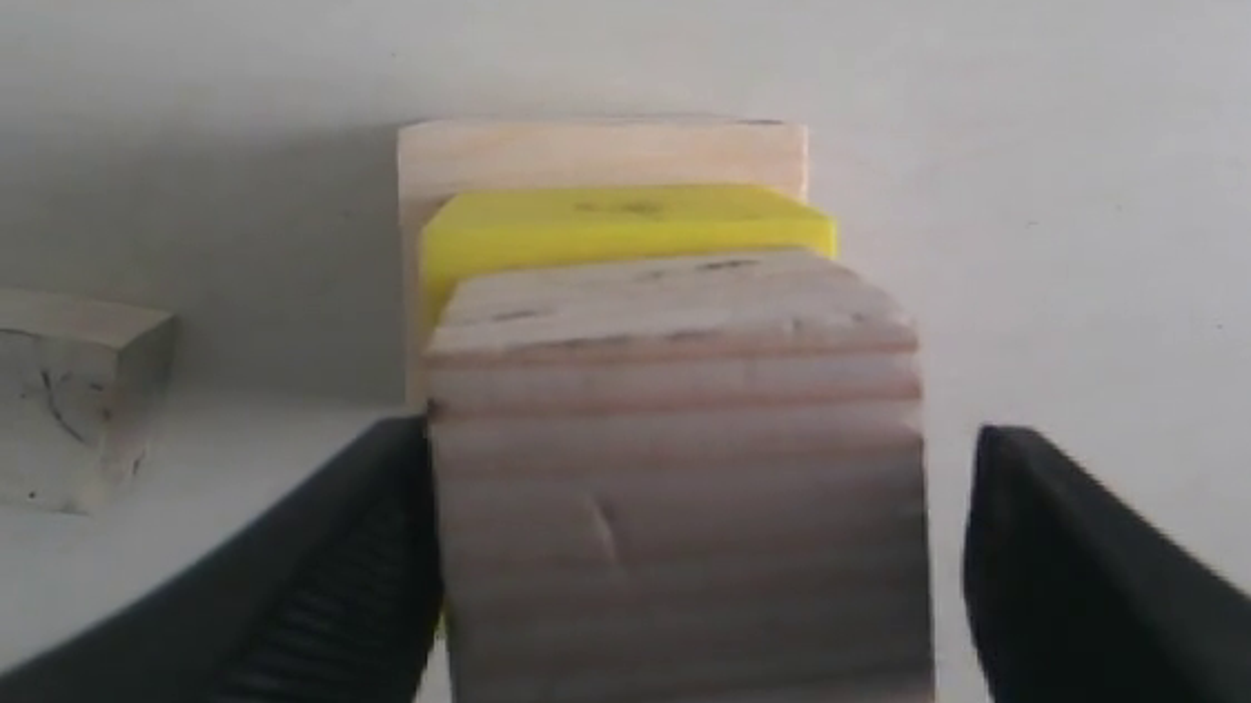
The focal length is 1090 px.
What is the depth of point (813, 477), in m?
0.11
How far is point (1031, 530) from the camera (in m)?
0.10
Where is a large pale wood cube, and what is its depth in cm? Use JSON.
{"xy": [680, 448], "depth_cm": 10.8}
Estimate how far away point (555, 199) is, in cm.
19.0
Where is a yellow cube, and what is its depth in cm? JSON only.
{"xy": [481, 232], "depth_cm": 15.3}
